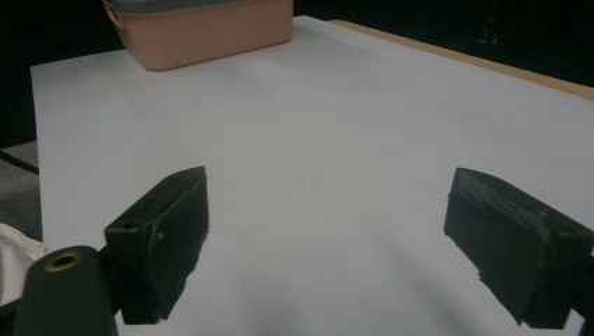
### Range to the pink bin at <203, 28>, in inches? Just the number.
16.2

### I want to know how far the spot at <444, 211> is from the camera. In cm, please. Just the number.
21.1

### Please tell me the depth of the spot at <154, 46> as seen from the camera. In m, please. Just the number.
0.395

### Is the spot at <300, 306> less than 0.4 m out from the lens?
yep

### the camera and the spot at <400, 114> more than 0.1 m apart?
yep

